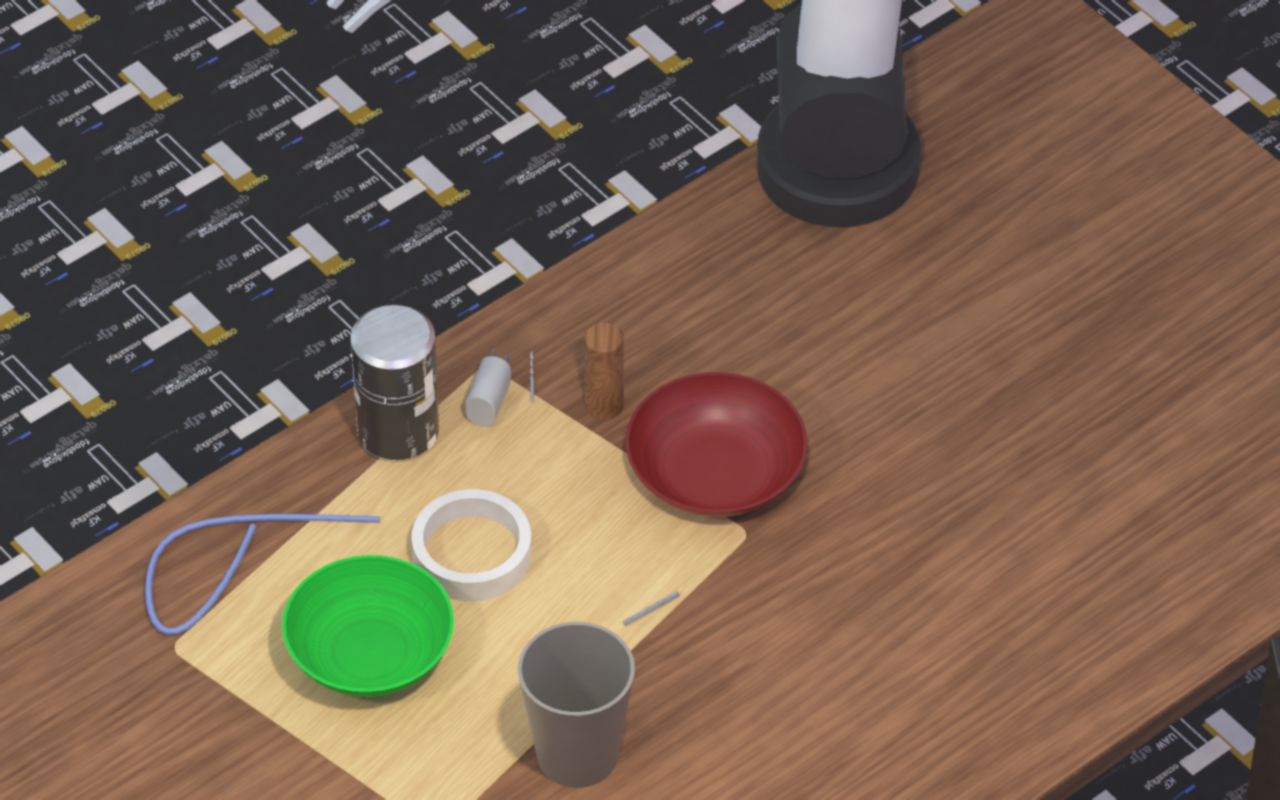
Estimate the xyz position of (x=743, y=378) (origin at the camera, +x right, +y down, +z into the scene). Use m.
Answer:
(0.083, -0.017, 4.027)

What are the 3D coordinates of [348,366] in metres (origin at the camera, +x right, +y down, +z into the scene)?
(-0.297, -0.034, 5.119)

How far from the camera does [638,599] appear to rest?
3.93 m

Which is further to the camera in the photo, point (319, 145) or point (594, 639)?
point (319, 145)

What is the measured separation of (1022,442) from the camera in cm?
403.4

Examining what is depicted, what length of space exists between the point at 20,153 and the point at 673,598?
1.60m

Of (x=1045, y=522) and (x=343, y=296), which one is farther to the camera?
(x=343, y=296)

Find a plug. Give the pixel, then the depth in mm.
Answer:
(488, 390), 4020 mm

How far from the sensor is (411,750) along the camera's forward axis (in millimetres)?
3835

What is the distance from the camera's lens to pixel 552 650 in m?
3.79

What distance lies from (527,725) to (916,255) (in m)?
0.58

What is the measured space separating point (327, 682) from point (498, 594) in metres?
0.17

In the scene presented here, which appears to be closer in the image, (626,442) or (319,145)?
(626,442)

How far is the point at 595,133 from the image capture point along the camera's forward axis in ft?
17.48

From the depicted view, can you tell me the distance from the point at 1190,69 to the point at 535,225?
73.5 cm

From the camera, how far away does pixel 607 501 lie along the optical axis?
13.098 ft

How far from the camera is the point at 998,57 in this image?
4309 millimetres

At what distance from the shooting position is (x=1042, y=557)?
12.986 feet

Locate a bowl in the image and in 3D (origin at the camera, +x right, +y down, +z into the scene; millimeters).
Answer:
(716, 443), at (61, 35, 4026)
